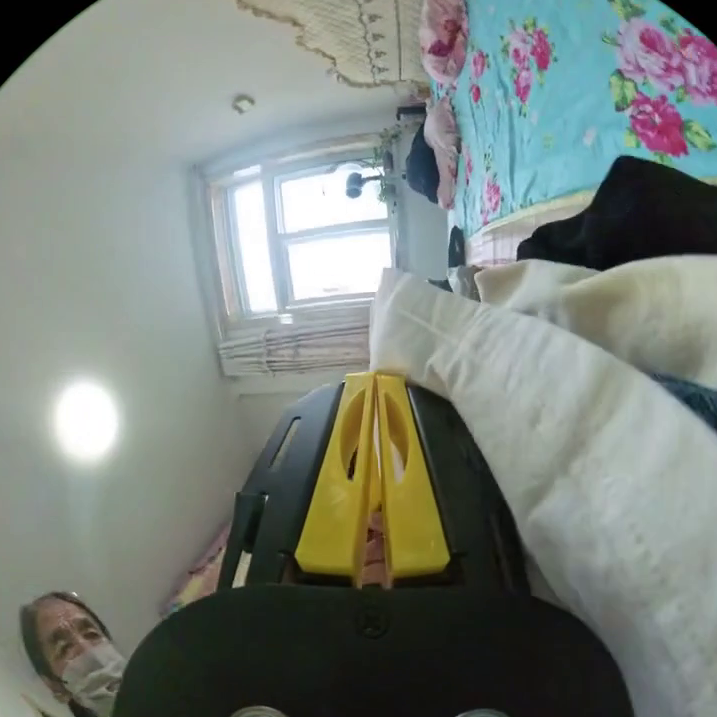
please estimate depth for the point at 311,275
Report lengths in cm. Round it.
roughly 324 centimeters
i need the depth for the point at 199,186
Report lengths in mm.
roughly 2840 millimeters
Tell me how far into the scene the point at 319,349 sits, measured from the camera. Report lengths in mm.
roughly 3112 millimeters
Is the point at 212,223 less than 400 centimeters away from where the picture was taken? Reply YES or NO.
YES
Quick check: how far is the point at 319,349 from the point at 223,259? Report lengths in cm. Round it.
roughly 164 centimeters
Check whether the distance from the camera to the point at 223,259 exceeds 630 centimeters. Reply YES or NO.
NO
